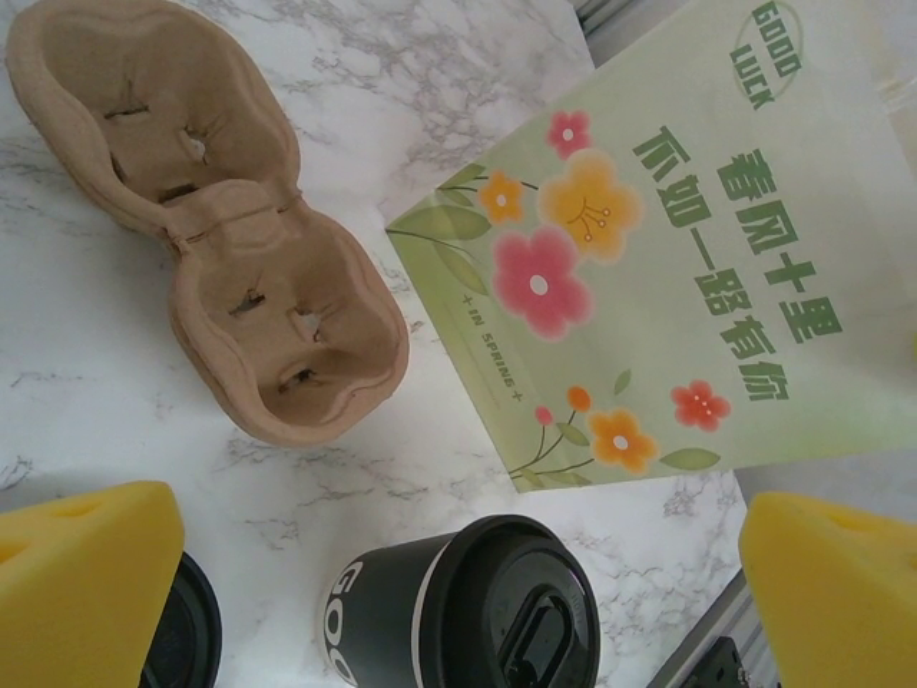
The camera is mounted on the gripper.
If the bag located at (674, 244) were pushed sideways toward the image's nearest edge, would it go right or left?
right

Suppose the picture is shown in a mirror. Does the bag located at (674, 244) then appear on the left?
yes

